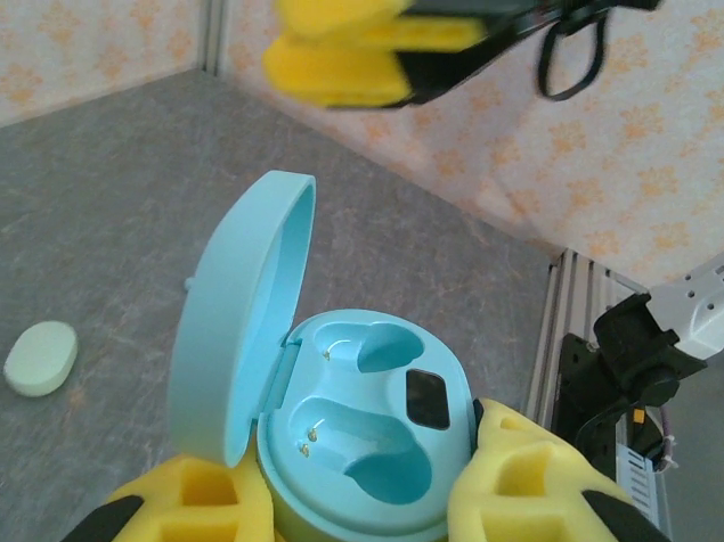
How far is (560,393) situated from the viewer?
520mm

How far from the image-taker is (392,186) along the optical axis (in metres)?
0.728

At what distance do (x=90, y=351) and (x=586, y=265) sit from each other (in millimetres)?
707

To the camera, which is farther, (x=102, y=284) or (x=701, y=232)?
(x=701, y=232)

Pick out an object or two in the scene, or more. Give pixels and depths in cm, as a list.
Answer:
- mint case (40, 356): 34.4 cm
- pale blue charging case (367, 444): 8.1 cm

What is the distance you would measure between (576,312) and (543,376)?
15.5 centimetres

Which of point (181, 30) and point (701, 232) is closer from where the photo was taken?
point (701, 232)

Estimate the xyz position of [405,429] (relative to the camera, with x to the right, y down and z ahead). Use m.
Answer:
(0.008, 0.028, 0.078)

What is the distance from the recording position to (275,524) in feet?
0.223

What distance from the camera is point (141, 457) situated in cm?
34.0

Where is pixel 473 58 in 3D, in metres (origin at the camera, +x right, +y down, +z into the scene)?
(0.045, -0.085, 0.179)

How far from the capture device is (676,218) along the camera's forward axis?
2.195 feet

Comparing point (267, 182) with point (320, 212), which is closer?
point (267, 182)

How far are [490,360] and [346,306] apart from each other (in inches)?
7.15

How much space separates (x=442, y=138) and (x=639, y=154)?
0.288m

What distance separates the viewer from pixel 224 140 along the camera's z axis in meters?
0.669

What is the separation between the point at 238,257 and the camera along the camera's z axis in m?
0.060

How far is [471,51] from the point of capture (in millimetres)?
176
